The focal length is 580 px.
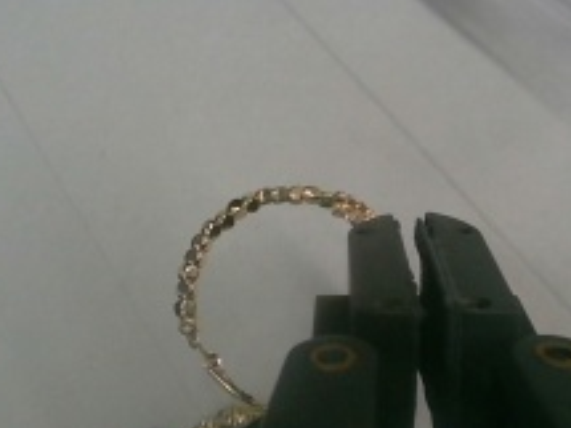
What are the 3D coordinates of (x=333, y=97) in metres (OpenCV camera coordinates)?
(0.015, -0.036, 0.177)

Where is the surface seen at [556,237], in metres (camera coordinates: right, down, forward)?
(0.072, 0.006, 0.147)

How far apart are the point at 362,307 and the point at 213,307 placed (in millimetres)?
90

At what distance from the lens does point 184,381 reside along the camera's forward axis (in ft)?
0.515

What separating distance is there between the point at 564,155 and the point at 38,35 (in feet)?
0.582

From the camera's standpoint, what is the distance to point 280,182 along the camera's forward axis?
171 millimetres

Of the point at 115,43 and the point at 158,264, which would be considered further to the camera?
the point at 115,43

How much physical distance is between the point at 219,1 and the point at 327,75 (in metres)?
0.050

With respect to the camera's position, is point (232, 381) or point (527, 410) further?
point (232, 381)

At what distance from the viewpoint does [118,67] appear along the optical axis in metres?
0.199

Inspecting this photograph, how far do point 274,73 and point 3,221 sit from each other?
95 mm

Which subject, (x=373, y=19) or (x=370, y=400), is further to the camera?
(x=373, y=19)

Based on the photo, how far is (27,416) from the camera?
0.163 metres

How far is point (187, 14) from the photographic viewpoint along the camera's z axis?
201mm

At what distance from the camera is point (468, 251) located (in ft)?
0.292

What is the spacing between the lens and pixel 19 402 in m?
0.165

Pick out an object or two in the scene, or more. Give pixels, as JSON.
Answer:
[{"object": "thin gold beaded hoop", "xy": [235, 243]}]

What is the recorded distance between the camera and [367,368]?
0.228 feet
